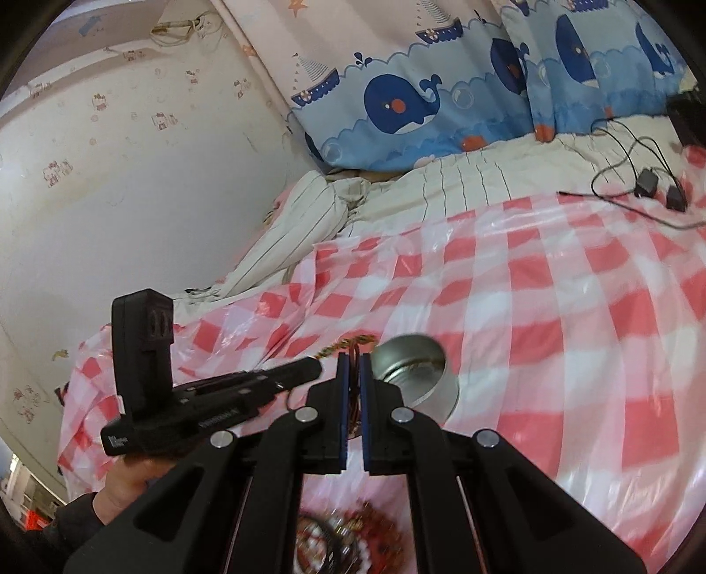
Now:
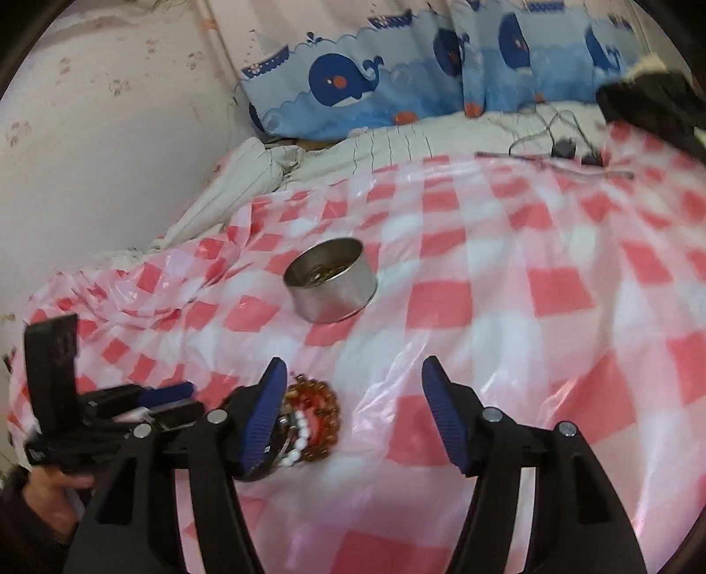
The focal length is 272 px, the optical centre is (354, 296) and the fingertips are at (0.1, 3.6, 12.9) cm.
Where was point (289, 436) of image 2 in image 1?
[351, 565]
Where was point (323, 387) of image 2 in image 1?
[390, 523]
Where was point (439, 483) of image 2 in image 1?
out of view
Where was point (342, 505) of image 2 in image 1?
out of view
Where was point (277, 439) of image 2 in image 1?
[338, 567]
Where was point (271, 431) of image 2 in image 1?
[331, 559]
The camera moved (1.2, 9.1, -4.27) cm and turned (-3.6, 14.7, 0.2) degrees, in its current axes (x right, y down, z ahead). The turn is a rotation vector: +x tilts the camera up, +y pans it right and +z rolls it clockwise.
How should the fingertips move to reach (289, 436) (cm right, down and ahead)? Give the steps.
Same point in image 1: (351, 565)
Lens distortion: too large to triangulate
Depth by eye ≈ 17.7 cm
Right of the camera ≈ -4.8 cm
Down from the camera ≈ 10.3 cm
From the fingertips = (right, down, depth) - fingertips = (-4.8, 10.3, 17.7) - (0.1, 3.6, 12.9) = (-4.9, 6.7, 4.8) cm
Is that point where the fingertips would close? no
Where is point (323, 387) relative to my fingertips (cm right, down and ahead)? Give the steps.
Same point in image 1: (390, 523)
Lens distortion: too large to triangulate
Depth by eye ≈ 20.7 cm
Right of the camera ≈ -2.5 cm
Down from the camera ≈ 7.2 cm
From the fingertips = (right, down, depth) - fingertips = (-2.5, 7.2, 20.7) - (0.1, 3.6, 12.9) = (-2.6, 3.6, 7.8) cm
Is that point where the fingertips would close? no
